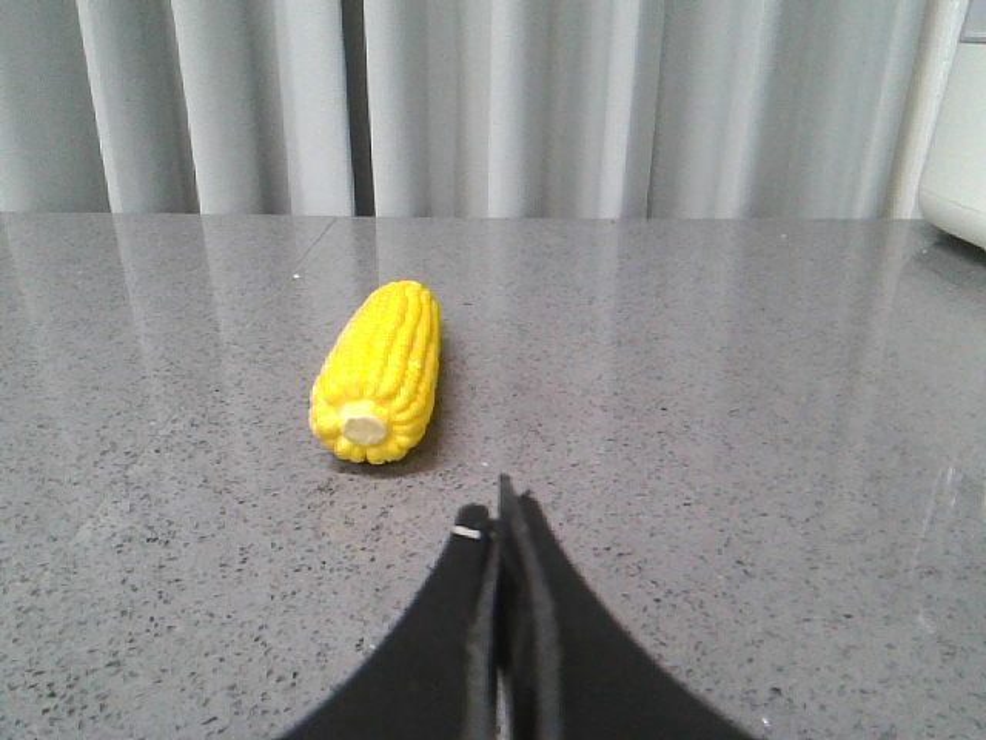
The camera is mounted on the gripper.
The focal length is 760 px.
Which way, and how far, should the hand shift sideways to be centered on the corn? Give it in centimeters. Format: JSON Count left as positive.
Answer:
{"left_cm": 5.0}
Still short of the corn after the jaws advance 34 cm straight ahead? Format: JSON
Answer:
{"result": false}
